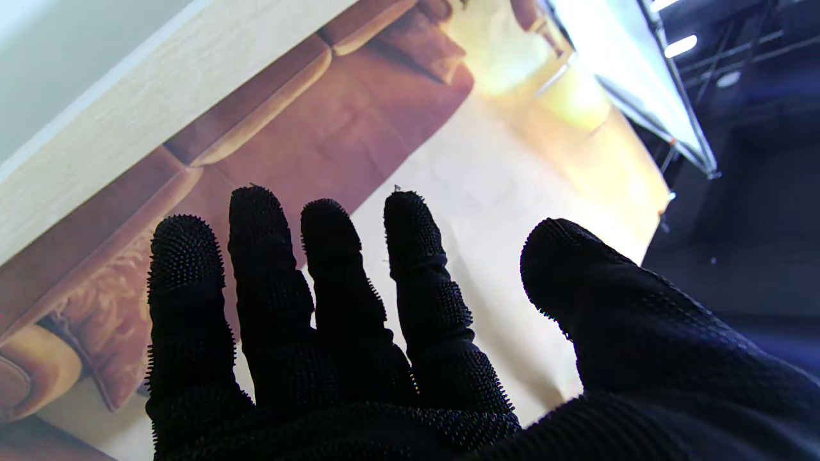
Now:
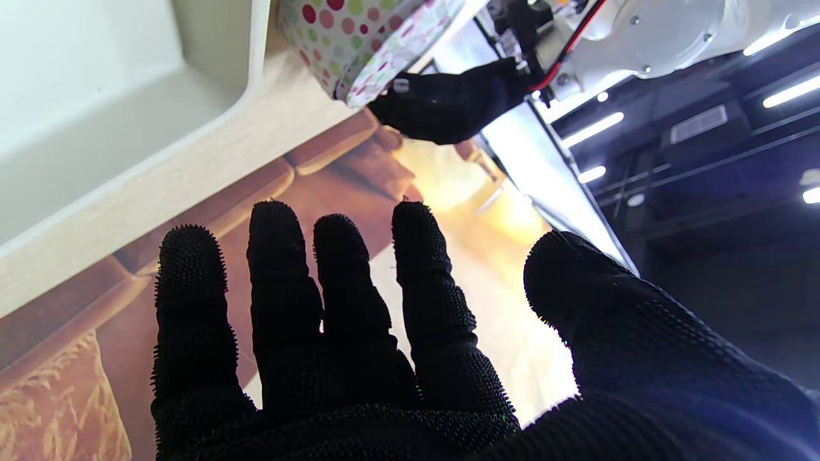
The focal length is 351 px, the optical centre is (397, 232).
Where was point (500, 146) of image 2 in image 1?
[567, 14]
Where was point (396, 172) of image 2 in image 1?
[444, 49]
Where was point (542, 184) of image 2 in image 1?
[615, 61]
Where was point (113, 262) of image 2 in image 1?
[165, 153]
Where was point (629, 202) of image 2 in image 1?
[719, 82]
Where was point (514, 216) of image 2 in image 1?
[577, 100]
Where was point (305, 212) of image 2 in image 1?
[346, 99]
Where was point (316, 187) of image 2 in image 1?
[355, 69]
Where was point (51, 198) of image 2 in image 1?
[81, 72]
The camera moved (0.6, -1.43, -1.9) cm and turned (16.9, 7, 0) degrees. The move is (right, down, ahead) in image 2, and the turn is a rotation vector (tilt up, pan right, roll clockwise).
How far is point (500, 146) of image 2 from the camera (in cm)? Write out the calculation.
Match in image 1: (567, 14)
Lens distortion: small
With the camera's turn undone = (567, 14) rotated by (-16.9, -7, 0) degrees = (500, 145)
Parallax in y = 145 - 146 = -1 px, too small to triangulate
Estimated depth ≈ 127.3 cm
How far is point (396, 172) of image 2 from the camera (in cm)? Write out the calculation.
Match in image 1: (444, 49)
Lens distortion: small
With the camera's turn undone = (444, 49) rotated by (-16.9, -7, 0) degrees = (398, 167)
Parallax in y = 167 - 172 = -5 px, too small to triangulate
Estimated depth ≈ 102.1 cm
